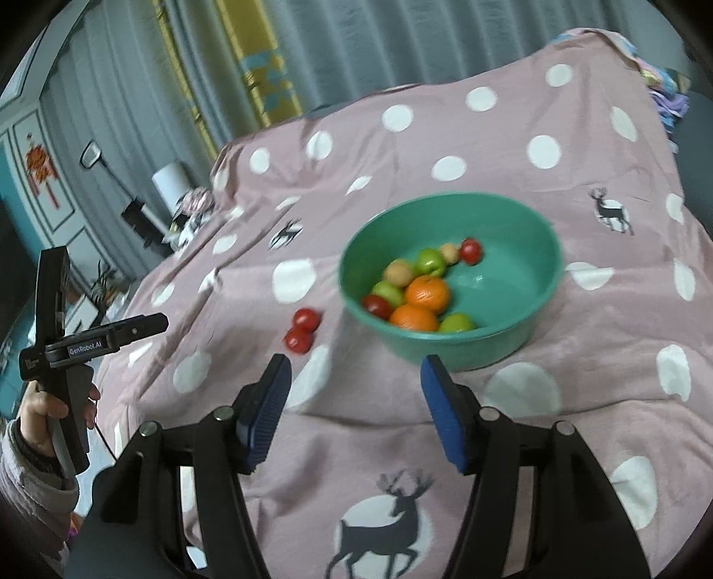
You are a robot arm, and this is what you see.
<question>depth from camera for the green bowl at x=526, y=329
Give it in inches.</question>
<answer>6.7 inches</answer>
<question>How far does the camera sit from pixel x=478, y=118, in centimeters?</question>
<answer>44.7 centimeters</answer>
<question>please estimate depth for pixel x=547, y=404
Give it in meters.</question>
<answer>0.165 meters</answer>
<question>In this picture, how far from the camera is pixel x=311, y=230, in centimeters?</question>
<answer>49.1 centimeters</answer>
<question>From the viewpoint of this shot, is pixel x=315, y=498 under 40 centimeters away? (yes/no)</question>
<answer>yes</answer>
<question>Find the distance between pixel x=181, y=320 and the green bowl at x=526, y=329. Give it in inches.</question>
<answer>17.4 inches</answer>
